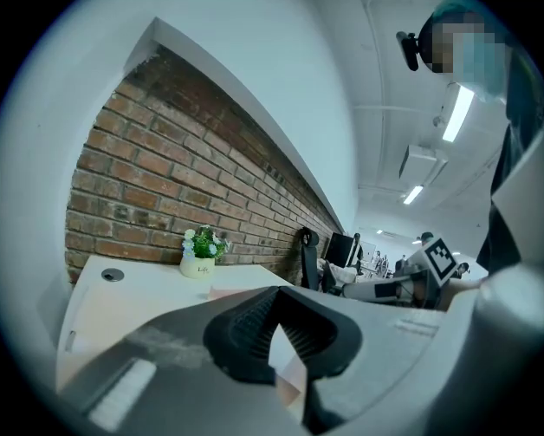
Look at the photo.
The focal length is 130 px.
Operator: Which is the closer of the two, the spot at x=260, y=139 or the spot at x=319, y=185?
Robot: The spot at x=260, y=139
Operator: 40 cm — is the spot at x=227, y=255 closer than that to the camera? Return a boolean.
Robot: False
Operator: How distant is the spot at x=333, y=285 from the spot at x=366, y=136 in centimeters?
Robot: 245.6 cm
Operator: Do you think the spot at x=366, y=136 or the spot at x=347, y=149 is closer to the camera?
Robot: The spot at x=347, y=149
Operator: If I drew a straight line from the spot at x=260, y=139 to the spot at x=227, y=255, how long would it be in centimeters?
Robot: 59.9 cm
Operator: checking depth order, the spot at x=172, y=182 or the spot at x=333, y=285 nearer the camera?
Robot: The spot at x=172, y=182
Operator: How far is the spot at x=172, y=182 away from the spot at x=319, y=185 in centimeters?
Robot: 90.5 cm
